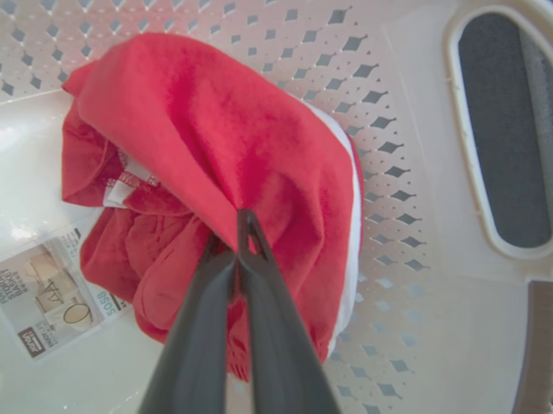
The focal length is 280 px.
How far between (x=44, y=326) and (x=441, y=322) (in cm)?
20.8

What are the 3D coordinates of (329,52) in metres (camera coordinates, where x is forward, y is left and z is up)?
(0.123, -0.023, 0.067)

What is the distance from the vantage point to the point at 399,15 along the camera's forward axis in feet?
0.334

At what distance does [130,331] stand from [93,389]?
4.0 centimetres

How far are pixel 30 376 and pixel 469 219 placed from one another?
0.777ft

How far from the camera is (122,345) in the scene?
0.542ft

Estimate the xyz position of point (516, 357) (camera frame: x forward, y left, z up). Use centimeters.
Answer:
(11.7, -9.4, -5.9)

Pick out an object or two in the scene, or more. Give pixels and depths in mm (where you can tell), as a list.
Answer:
- clothing [221,126]
- basket [394,58]: 112 mm

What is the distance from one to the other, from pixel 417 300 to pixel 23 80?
0.212m

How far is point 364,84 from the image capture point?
0.408ft

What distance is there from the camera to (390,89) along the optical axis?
0.392ft

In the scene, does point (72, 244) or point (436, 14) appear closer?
point (436, 14)

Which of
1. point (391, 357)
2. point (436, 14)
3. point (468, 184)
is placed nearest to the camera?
point (436, 14)

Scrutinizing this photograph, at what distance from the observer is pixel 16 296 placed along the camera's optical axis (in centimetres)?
13.9

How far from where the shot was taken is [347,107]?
134mm

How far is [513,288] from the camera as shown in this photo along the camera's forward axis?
120 millimetres

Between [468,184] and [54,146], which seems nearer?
[468,184]

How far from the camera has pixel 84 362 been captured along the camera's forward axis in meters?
0.155
